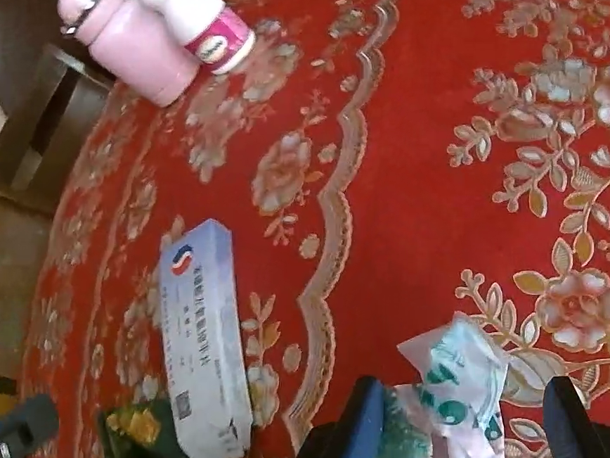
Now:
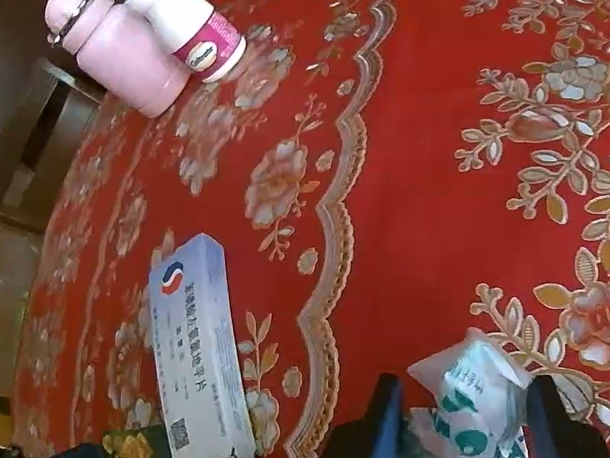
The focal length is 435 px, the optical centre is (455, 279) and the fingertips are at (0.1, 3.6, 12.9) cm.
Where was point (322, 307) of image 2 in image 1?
[321, 289]
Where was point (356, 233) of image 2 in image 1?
[354, 221]
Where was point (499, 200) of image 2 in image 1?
[485, 193]
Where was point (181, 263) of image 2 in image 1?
[190, 246]
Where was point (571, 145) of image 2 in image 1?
[554, 143]
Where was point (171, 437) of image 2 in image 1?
[175, 408]
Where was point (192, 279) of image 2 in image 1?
[200, 262]
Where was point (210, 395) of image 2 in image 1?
[213, 370]
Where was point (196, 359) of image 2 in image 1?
[201, 336]
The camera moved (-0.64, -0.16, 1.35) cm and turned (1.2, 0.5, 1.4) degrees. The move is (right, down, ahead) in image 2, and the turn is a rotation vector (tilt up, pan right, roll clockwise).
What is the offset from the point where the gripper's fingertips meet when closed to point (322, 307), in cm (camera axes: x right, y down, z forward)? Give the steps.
Same point in image 1: (321, 289)
Lens distortion: small
Corrected for the turn = (321, 289) rotated by (-1.2, -0.5, -1.4) degrees = (317, 301)
Parallax in y = 301 − 307 = -6 px, too small to triangulate
Estimated depth ≈ 16.8 cm
Right of the camera ≈ -5.4 cm
Down from the camera ≈ 1.1 cm
From the fingertips = (right, down, depth) − fingertips = (-5.4, 1.1, 16.8) − (0.1, 3.6, 12.9) = (-5.5, -2.5, 3.9) cm
Would the fingertips close on that exact spot? no
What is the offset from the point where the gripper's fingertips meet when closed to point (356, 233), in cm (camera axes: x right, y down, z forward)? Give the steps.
Same point in image 1: (354, 221)
Lens distortion: small
Corrected for the turn = (354, 221) rotated by (-1.2, -0.5, -1.4) degrees = (349, 233)
Parallax in x = 349 − 356 = -7 px, too small to triangulate
Estimated depth ≈ 17.3 cm
Right of the camera = (x − centre x) × depth / focal length = (356 − 455) × 17.3 / 435 = -3.9 cm
Down from the camera = (y − centre y) × depth / focal length = (233 − 279) × 17.3 / 435 = -1.8 cm
From the fingertips = (right, down, depth) − fingertips = (-3.9, -1.8, 17.3) − (0.1, 3.6, 12.9) = (-4.0, -5.4, 4.4) cm
Would the fingertips close on that exact spot? no
